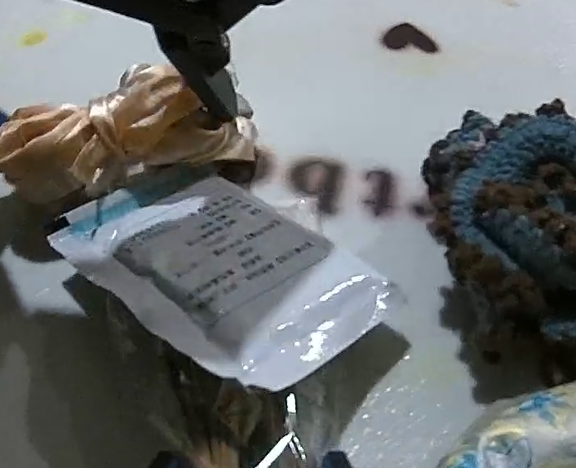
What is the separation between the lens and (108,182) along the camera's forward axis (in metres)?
0.203

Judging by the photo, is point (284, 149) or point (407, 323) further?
point (284, 149)

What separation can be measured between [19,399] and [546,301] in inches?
6.44

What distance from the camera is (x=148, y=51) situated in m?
0.278

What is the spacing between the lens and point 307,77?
0.872 feet

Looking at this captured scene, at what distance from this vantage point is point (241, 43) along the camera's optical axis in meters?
0.281

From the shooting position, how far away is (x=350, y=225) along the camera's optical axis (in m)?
0.217

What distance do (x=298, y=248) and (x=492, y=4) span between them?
214 millimetres

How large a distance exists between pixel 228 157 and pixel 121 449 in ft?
0.356

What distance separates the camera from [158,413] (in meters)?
0.174

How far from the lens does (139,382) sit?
181 millimetres

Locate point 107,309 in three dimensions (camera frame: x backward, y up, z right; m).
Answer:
(-0.196, -0.024, -0.060)

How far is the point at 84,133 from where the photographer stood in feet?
0.637

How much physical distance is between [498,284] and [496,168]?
0.136ft

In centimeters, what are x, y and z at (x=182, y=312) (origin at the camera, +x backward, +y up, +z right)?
(-16.7, -2.2, -2.9)

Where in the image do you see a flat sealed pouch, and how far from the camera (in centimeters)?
[236,258], 18.2 centimeters

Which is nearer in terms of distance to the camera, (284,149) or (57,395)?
(57,395)

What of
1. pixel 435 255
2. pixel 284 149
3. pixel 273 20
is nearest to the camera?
pixel 435 255
